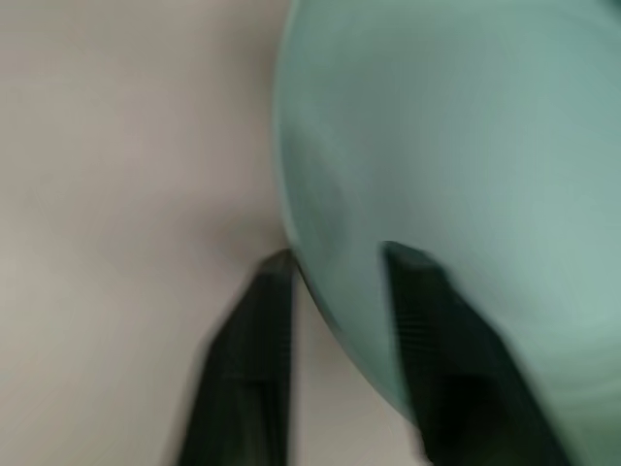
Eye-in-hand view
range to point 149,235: 10.7 cm.
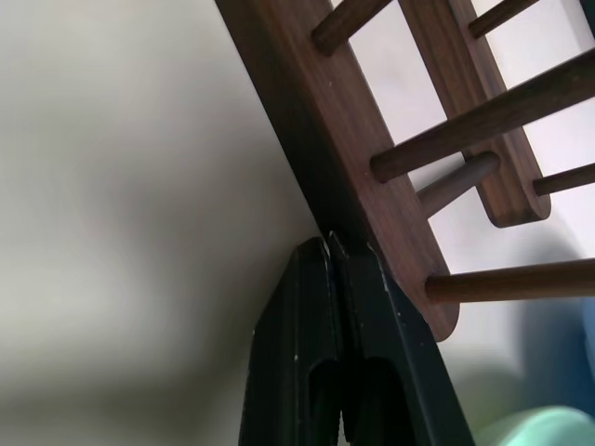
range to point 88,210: 7.7 cm.
